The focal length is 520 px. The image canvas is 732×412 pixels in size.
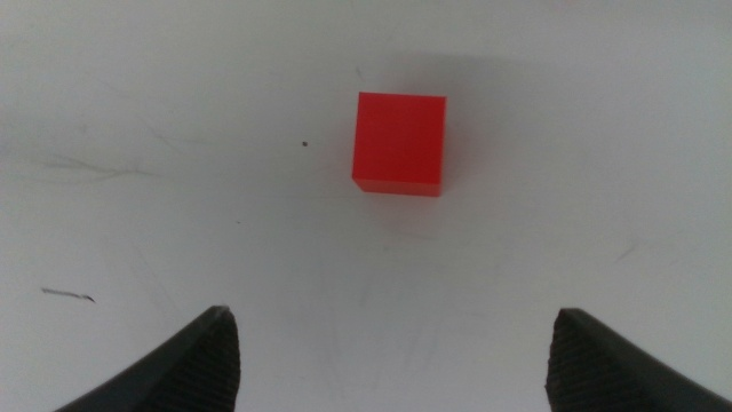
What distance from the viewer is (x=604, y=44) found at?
0.321 metres

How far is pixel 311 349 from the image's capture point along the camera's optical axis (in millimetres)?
317

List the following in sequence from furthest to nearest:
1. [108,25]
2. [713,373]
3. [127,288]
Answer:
1. [108,25]
2. [127,288]
3. [713,373]

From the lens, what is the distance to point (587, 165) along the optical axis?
310mm

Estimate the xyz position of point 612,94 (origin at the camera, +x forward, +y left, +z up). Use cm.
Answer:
(31.5, -15.4, 6.9)

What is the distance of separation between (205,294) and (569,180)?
0.235m

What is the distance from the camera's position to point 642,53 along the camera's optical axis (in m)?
0.317

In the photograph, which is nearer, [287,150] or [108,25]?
[287,150]

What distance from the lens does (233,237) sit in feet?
1.086

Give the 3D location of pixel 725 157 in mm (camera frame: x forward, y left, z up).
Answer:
(302, -214, 30)

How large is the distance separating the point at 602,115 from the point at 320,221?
7.22 inches

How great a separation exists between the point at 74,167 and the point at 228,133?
10.7 centimetres

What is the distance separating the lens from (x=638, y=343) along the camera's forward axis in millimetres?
295

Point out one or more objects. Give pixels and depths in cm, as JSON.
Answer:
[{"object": "red cube", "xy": [398, 144], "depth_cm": 27.7}]

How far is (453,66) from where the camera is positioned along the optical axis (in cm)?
33.0

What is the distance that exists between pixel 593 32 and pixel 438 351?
0.218 metres

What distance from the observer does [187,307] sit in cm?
32.9

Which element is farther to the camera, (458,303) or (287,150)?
(287,150)
